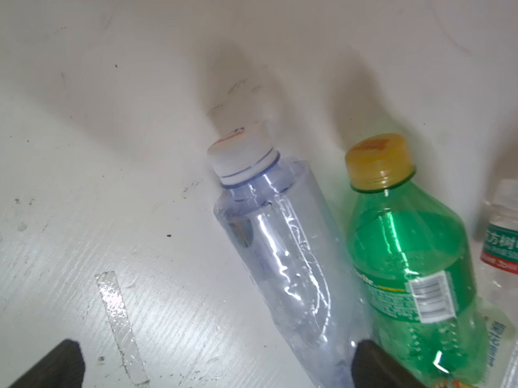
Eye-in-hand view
For the white cap @ [243, 153] to end up at the green bottle, does it shift right or left?
(a) right (b) left
a

Seen in this image, does the yellow cap @ [378, 160] lie right or left of the gripper?
(a) left (b) right
b

Please state whether the white cap @ [243, 153] is down or up from the green bottle in the image frame.
(a) down (b) up
b

Picture-wise, does getting the green bottle to the yellow cap @ [378, 160] require moving it down or up?
(a) down (b) up
b

